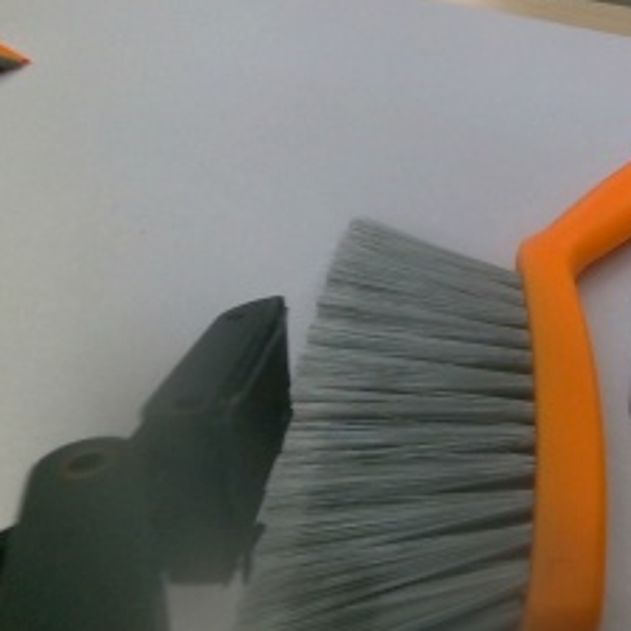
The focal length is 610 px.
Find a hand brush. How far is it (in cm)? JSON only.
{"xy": [435, 519], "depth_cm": 13.9}
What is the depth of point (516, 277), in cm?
20.0
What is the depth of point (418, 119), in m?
0.28
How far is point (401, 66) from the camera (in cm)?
31.8
